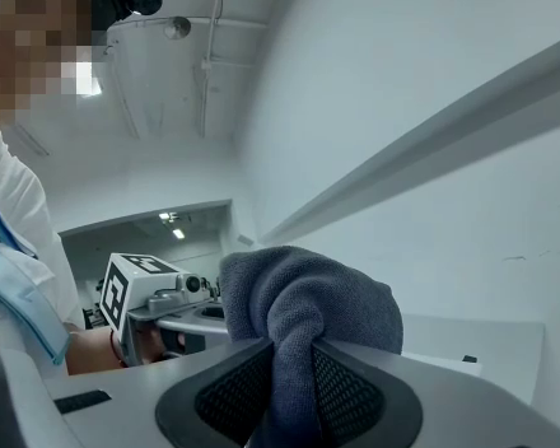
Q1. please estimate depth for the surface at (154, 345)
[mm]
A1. 142 mm

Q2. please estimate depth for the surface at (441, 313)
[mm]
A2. 606 mm

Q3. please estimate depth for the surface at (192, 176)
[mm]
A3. 2453 mm

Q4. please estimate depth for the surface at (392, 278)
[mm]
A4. 848 mm

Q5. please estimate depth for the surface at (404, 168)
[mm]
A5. 721 mm

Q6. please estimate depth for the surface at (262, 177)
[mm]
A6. 1895 mm

